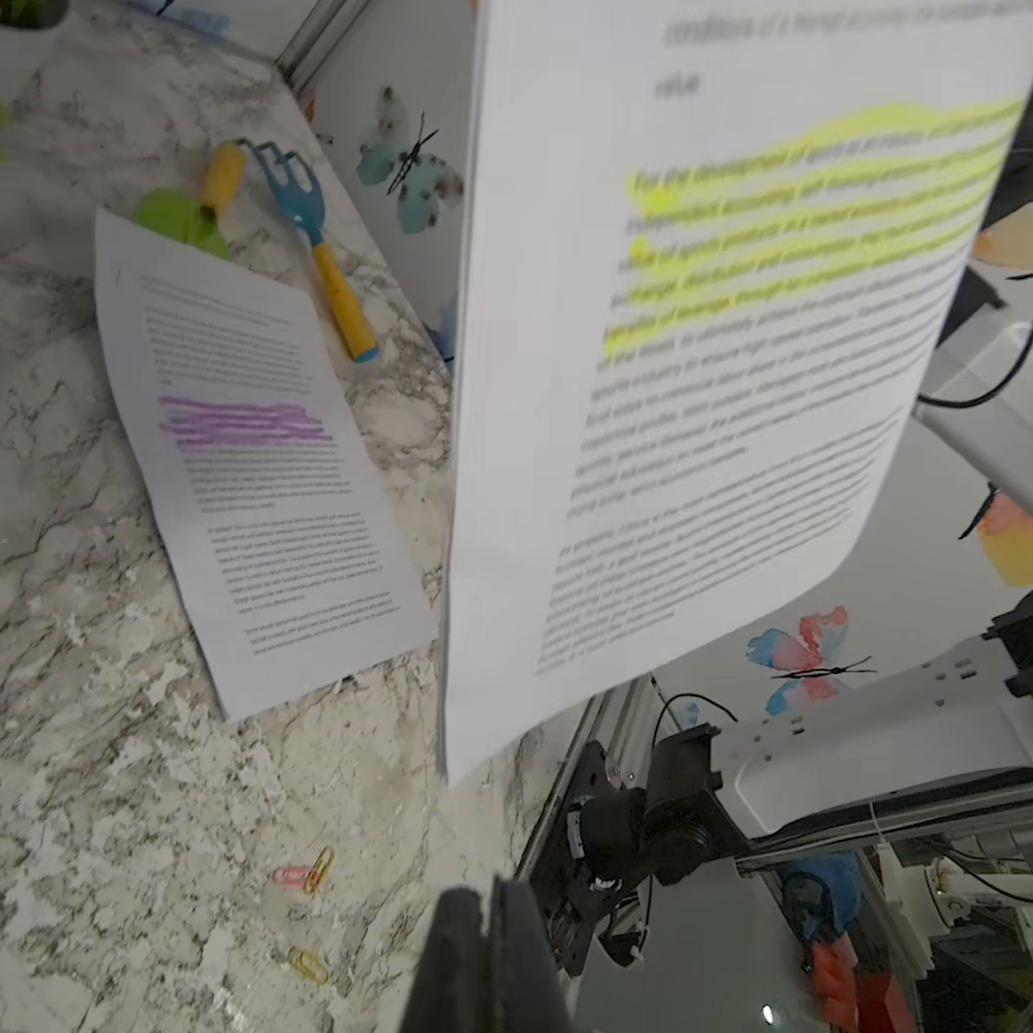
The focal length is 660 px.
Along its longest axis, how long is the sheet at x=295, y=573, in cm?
Looks like 30.0 centimeters.
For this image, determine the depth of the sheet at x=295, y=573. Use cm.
Roughly 44.9 centimeters.
